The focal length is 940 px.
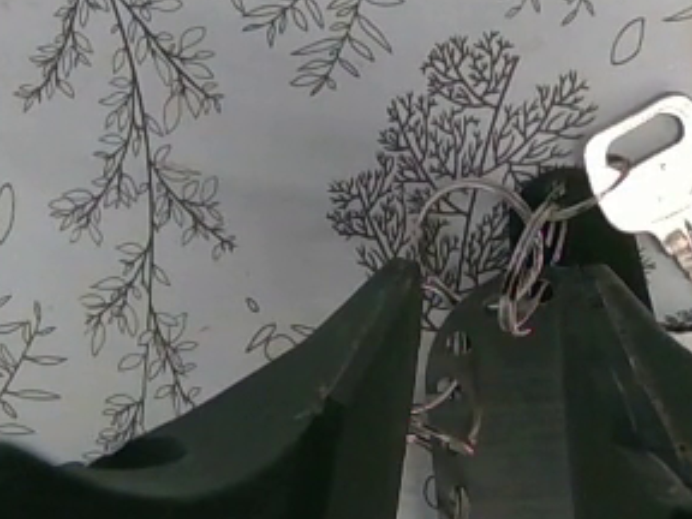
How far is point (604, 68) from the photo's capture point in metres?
0.159

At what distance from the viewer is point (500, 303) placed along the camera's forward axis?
0.559 ft

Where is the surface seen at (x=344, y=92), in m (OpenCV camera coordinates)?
(0.000, -0.030, 0.170)

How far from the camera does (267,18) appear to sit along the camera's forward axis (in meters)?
0.171

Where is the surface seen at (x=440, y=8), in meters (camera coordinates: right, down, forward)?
(0.017, -0.045, 0.164)

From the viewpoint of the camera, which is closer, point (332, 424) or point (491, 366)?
point (332, 424)

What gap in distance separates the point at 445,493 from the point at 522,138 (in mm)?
68

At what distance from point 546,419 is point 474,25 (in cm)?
7.3

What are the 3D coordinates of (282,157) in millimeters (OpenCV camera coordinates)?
(-11, -19, 175)

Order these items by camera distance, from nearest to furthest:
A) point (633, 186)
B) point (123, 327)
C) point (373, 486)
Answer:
point (373, 486), point (633, 186), point (123, 327)

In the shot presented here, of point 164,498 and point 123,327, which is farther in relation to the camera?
point 123,327

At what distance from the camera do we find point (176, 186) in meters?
0.180

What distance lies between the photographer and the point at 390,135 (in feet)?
0.558

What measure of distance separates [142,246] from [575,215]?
0.265 ft

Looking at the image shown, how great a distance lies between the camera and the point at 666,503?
0.061 m

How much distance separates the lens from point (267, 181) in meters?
0.176

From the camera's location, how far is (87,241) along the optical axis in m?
0.186

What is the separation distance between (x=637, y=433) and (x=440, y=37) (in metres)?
0.102

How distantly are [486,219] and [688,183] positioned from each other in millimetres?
37

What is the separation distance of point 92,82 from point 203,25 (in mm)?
24

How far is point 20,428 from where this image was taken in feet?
0.643

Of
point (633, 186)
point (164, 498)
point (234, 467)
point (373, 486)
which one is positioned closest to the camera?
point (164, 498)

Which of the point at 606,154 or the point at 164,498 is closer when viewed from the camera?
the point at 164,498
